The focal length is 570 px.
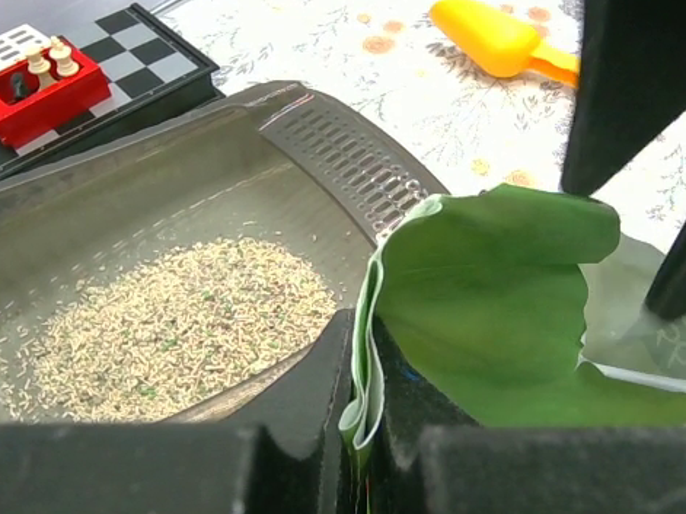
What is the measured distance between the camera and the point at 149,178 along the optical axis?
1.498ft

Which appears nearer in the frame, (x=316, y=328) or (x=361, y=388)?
(x=361, y=388)

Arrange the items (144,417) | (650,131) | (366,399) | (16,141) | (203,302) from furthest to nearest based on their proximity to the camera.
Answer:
(16,141) > (203,302) > (144,417) > (650,131) > (366,399)

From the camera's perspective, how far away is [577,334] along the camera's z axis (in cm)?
16.9

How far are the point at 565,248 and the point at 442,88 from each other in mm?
468

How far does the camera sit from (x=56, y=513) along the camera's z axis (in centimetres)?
3.1

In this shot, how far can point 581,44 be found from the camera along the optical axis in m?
0.18

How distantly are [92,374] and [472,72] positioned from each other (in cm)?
46.7

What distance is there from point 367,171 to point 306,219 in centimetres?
9.3

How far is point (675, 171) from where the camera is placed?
0.52m

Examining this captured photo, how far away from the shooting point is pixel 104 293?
0.44 meters

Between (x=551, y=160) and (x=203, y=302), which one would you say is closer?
(x=203, y=302)

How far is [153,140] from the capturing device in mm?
438

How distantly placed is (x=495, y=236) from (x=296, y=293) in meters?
0.29

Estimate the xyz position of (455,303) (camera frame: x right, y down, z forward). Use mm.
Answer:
(32, 13, 160)

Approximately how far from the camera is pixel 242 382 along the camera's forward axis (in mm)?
389

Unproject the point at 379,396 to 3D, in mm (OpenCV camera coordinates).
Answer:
(6, 24, 97)

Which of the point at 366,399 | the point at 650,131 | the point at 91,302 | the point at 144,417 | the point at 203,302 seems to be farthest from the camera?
the point at 91,302

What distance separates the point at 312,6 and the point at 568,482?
72.5 centimetres

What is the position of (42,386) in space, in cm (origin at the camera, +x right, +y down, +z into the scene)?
(-20.8, 9.0, 40.1)

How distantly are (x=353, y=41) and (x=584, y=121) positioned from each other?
1.608 feet

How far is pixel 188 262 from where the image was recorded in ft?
1.48

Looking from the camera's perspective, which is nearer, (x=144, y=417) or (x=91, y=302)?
(x=144, y=417)
